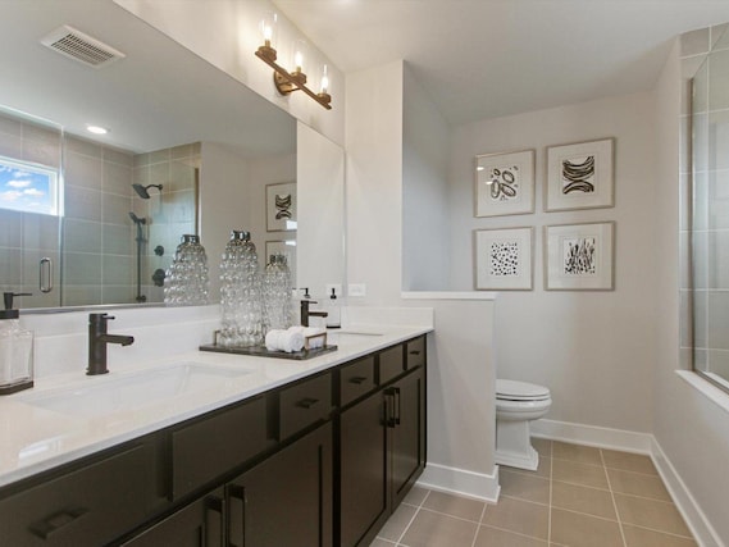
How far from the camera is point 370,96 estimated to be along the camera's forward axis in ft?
7.98

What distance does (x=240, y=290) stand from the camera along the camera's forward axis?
1630 millimetres

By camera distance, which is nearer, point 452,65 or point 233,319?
point 233,319

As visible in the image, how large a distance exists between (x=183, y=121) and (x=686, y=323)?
8.48ft

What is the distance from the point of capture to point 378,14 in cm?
194

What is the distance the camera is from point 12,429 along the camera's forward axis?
0.73 m

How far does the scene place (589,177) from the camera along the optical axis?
2.77 meters

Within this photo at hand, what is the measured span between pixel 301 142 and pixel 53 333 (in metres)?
1.42

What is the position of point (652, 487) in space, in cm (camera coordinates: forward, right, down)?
(212, 163, 121)

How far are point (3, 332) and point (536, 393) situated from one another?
2468mm

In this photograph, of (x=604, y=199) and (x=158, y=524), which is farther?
(x=604, y=199)

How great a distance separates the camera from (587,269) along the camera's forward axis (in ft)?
9.09

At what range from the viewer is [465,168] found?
3.21 meters

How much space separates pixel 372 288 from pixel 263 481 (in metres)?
1.46

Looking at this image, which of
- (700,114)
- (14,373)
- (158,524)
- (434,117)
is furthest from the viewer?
(434,117)

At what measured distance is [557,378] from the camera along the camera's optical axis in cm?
284

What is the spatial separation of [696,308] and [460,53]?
1.90 meters

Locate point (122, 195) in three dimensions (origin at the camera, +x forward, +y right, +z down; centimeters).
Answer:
(131, -79, -26)

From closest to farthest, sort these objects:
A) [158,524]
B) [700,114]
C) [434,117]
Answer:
[158,524] < [700,114] < [434,117]

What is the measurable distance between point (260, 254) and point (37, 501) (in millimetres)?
1324

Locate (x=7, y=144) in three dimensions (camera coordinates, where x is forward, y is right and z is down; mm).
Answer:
(1051, -931, -338)

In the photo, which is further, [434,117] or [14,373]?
[434,117]

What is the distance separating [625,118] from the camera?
2677 mm
